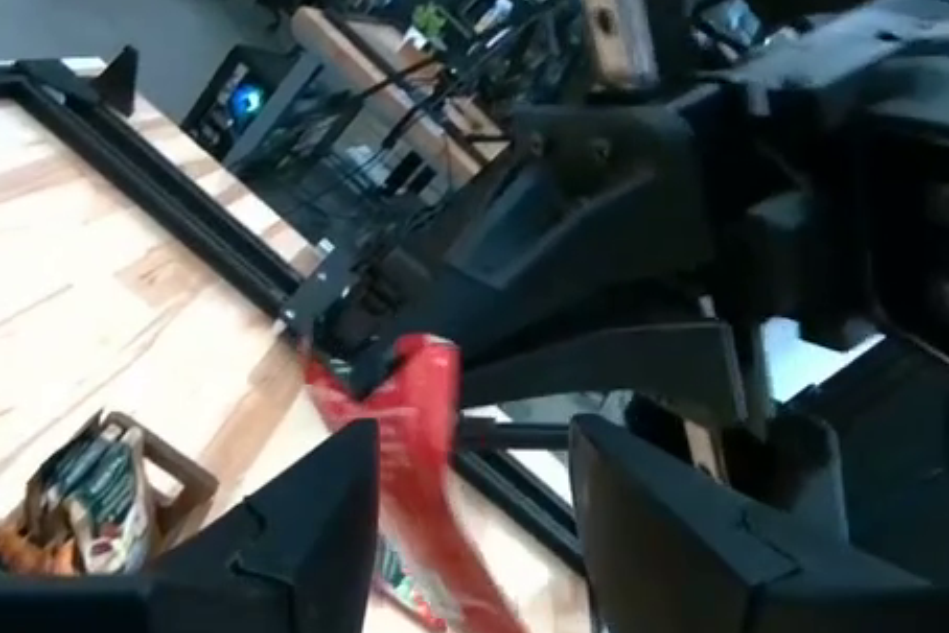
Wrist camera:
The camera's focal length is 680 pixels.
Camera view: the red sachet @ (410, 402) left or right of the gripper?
left
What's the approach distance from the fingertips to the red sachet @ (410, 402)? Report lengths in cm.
1.5 cm
